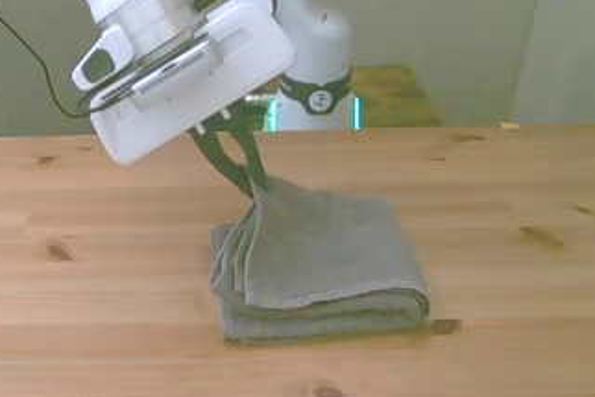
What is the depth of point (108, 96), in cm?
67.4
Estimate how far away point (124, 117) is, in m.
0.68
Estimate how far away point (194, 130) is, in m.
0.69
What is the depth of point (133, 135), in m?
0.69
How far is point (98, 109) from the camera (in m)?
0.68
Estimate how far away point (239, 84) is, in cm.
67.2
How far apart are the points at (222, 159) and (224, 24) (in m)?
0.13
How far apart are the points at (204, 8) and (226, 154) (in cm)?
13.8
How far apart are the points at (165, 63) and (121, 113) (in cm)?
6.8
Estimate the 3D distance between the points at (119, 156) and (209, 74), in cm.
11.6
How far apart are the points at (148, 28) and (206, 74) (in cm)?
7.1
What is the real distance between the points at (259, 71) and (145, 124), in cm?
11.8
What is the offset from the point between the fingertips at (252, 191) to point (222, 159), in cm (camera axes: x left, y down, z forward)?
3.0, -3.0, -2.1
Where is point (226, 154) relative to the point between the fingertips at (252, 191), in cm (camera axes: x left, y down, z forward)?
2.6, -3.6, -2.3
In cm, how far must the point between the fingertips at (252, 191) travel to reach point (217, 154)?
5.5
